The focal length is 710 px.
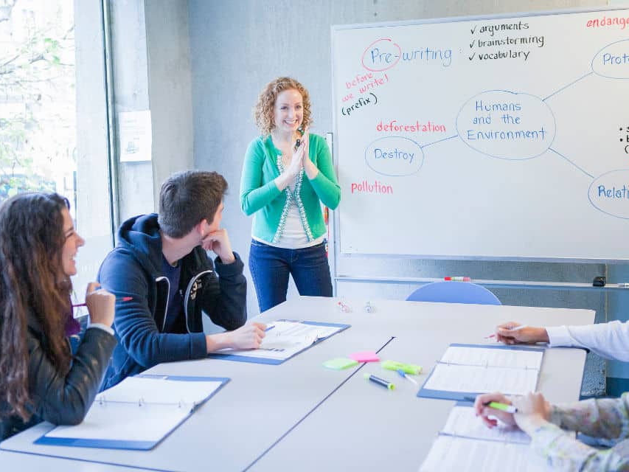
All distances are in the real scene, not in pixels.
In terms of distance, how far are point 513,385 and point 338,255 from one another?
2.15 metres

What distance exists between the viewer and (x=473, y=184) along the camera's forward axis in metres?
3.46

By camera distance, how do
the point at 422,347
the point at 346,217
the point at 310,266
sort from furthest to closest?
the point at 346,217 → the point at 310,266 → the point at 422,347

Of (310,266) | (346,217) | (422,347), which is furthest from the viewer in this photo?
(346,217)

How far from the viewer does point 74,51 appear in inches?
144

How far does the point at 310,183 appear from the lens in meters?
3.11

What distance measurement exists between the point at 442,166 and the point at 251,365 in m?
1.96

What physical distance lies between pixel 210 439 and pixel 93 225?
2653 millimetres

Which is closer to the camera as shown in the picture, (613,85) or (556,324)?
(556,324)

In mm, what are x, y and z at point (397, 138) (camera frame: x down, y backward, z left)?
(-490, -3557, -418)

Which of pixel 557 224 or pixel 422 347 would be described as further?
pixel 557 224

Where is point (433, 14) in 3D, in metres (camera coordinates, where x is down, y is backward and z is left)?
(-1.17, -3.74, -0.63)

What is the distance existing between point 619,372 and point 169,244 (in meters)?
2.56

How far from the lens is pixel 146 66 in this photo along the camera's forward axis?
12.6ft

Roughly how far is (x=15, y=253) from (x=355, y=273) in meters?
2.68

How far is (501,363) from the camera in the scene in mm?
1816

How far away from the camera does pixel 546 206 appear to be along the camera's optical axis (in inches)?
132

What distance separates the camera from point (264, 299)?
123 inches

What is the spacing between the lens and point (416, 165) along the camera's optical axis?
3537 millimetres

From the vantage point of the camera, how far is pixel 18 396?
1359 millimetres

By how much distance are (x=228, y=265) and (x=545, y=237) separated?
1718 millimetres

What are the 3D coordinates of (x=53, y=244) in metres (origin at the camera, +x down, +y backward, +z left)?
(0.02, -1.50, 0.55)

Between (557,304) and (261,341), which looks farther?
(557,304)
